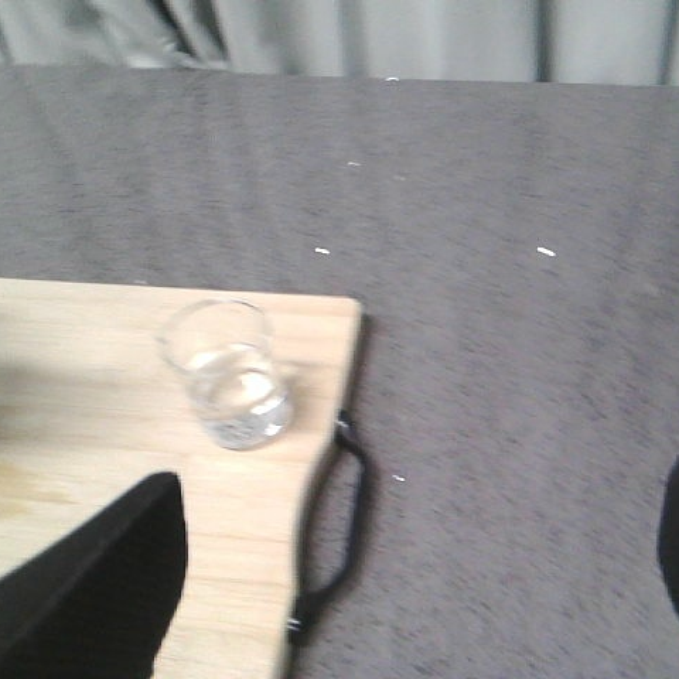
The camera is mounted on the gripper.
The black handle: nearer than 41cm to the end effector's fingertips?
[a] Yes [b] No
a
